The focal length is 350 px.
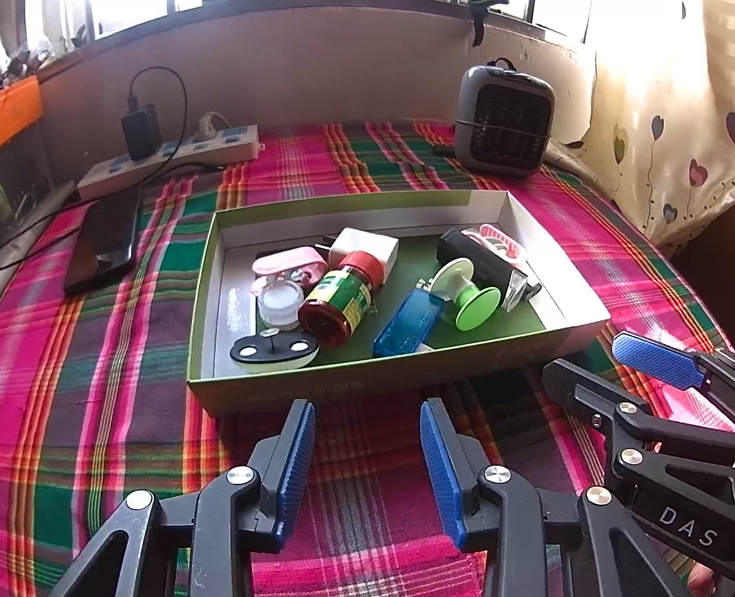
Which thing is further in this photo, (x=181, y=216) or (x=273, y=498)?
(x=181, y=216)

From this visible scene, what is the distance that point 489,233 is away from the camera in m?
0.245

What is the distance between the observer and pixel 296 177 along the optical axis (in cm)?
34.2

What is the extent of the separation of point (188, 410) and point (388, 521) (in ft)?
0.383

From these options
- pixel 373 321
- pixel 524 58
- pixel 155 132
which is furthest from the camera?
pixel 524 58

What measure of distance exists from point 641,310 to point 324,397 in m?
0.275

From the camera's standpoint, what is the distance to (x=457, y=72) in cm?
45.1

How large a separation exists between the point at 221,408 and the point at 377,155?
0.348m

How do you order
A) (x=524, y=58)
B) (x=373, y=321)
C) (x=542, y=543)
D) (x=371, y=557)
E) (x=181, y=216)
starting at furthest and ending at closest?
(x=524, y=58)
(x=181, y=216)
(x=373, y=321)
(x=371, y=557)
(x=542, y=543)

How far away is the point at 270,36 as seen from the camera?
36.9 centimetres

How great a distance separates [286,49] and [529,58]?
15.41 inches

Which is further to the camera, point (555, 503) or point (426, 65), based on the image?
point (426, 65)

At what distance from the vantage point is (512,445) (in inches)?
6.20

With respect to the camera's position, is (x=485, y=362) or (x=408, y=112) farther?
(x=408, y=112)

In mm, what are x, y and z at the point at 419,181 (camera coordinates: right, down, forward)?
(55, -125, 352)

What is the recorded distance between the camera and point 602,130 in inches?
18.50

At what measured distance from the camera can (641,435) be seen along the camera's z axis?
0.079 metres

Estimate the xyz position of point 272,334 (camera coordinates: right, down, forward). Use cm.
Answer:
(-5.2, 1.9, 18.3)

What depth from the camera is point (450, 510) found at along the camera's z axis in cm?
7.1

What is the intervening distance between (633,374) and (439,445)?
19.7cm

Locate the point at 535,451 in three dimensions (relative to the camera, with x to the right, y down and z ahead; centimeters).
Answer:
(8.9, 8.0, 15.5)

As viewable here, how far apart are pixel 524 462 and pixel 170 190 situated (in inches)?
15.98

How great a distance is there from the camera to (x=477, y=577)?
111 millimetres
